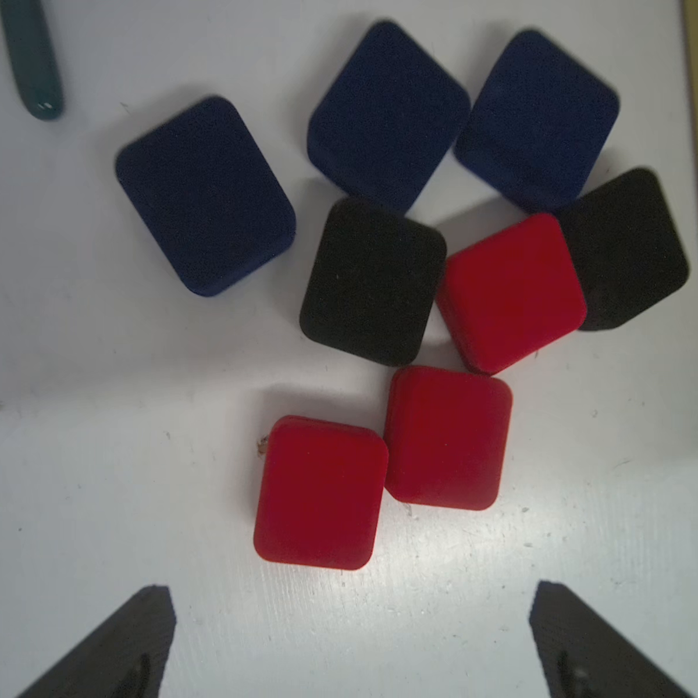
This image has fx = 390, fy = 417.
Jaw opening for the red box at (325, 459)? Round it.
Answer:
5 centimetres
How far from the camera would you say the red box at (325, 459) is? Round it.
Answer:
17 centimetres
